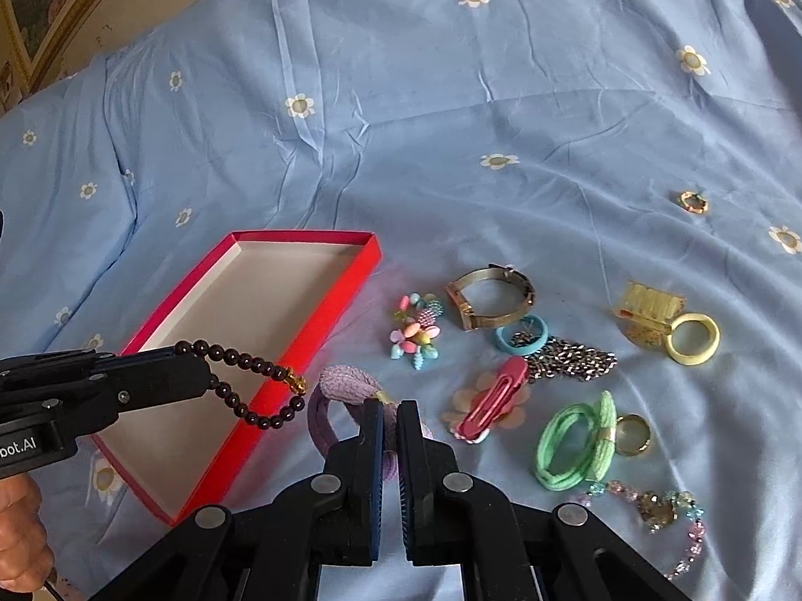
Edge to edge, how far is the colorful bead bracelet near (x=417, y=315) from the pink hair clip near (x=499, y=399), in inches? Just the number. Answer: 1.8
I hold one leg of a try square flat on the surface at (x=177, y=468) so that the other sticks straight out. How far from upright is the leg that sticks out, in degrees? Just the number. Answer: 3
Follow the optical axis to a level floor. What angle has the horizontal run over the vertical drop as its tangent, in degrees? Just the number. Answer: 49
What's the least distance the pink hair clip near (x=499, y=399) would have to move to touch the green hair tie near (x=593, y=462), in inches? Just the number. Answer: 1.2
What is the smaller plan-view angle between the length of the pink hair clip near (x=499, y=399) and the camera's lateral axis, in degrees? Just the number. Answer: 46
